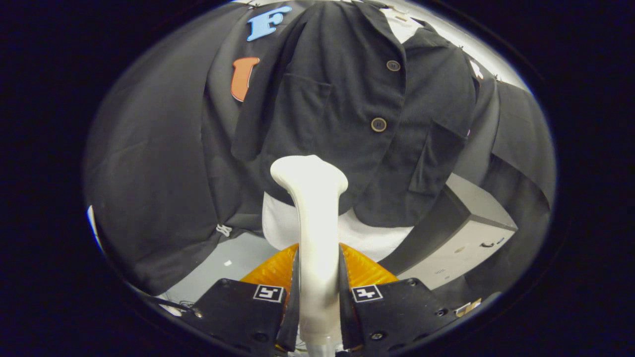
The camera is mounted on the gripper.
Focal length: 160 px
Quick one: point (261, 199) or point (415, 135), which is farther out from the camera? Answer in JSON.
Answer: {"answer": "point (261, 199)"}
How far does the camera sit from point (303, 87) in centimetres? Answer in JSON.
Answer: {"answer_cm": 19}
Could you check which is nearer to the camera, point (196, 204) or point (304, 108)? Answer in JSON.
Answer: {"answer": "point (304, 108)"}
